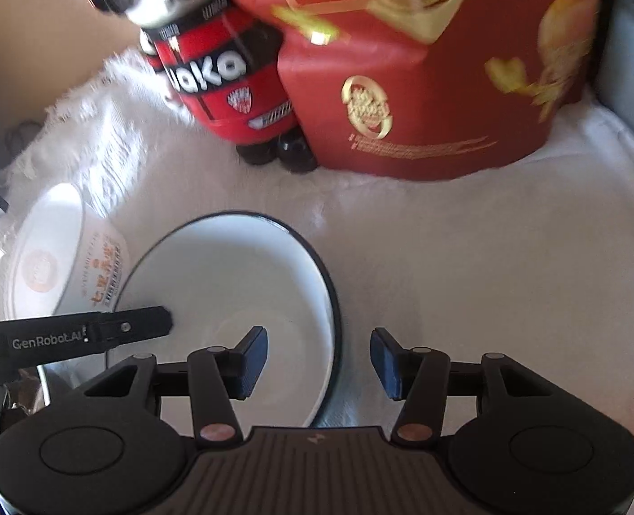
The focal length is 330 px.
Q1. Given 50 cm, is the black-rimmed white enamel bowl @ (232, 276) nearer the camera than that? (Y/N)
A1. Y

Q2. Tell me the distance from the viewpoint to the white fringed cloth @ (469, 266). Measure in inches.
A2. about 7.8 in

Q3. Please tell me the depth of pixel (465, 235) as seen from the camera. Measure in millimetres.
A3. about 207 mm

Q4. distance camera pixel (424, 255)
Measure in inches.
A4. about 8.3 in

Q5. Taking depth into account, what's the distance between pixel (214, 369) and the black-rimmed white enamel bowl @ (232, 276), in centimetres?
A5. about 12.2 cm

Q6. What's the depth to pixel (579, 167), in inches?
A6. about 7.7 in

